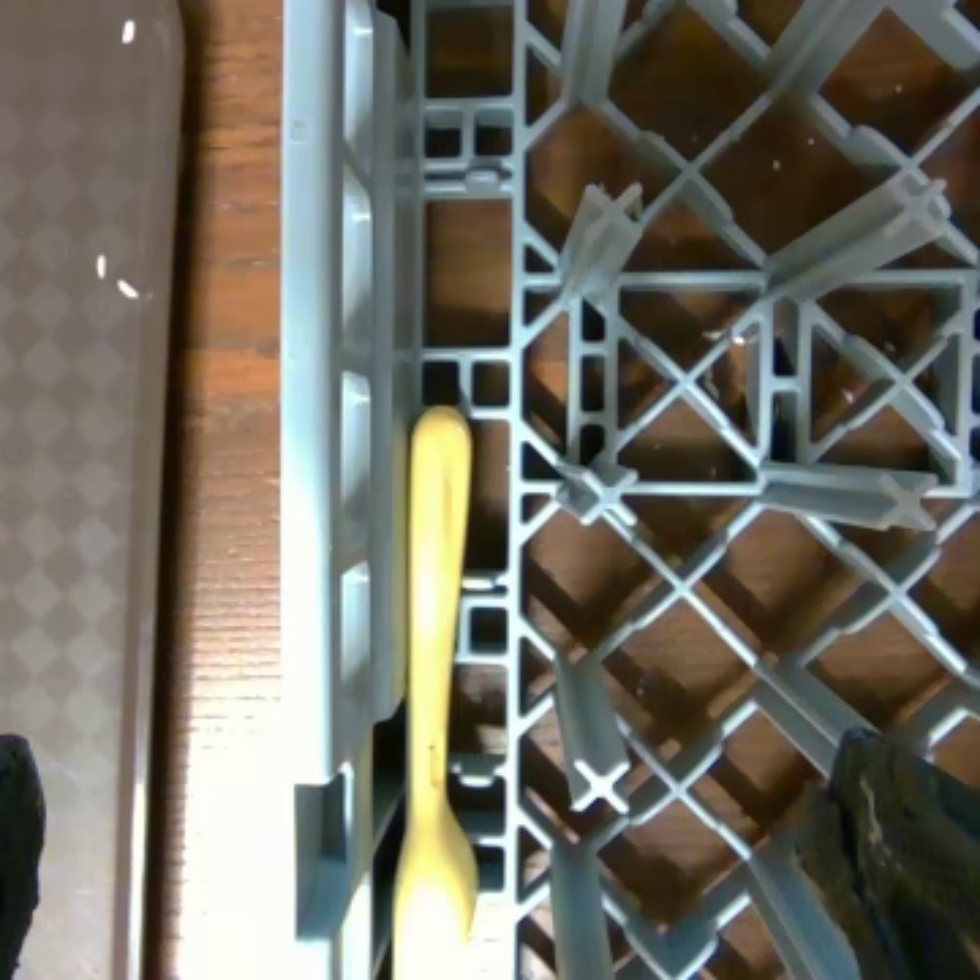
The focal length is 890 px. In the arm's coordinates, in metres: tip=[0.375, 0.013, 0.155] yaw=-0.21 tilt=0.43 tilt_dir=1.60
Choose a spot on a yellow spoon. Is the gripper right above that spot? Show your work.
Yellow spoon: at (434, 880)
Spot straight below the gripper: (476, 609)
Gap right in the picture ≈ -0.009 m
Gap up in the picture ≈ -0.066 m
Picture right, in the arm's axes = (cos(yaw), sin(yaw)) = (cos(-0.21), sin(-0.21)) = (0.978, -0.208)
Picture up, in the arm's axes = (-sin(yaw), cos(yaw)) = (0.208, 0.978)
Move = gap right × picture right + gap up × picture up = -0.009 × (0.978, -0.208) + (-0.066) × (0.208, 0.978) = (-0.023, -0.063) m
Goal = tip + move = (0.375, 0.013) + (-0.023, -0.063) = (0.352, -0.050) m
Distance to move = √((-0.023)² + (-0.063)²) = 0.067 m
Lined up (within 0.02 m)? 0.067 ≥ 0.02, so no
